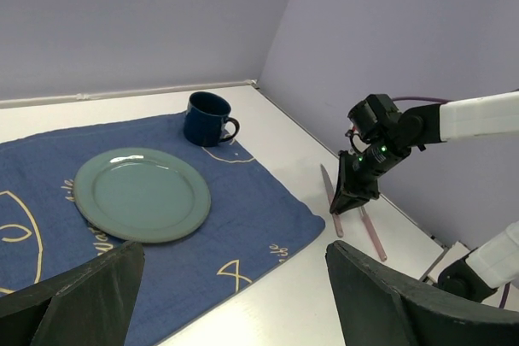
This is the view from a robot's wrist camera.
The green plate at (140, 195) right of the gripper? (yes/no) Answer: No.
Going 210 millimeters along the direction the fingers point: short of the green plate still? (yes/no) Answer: Yes.
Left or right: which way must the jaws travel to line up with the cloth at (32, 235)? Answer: left
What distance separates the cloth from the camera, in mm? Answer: 441
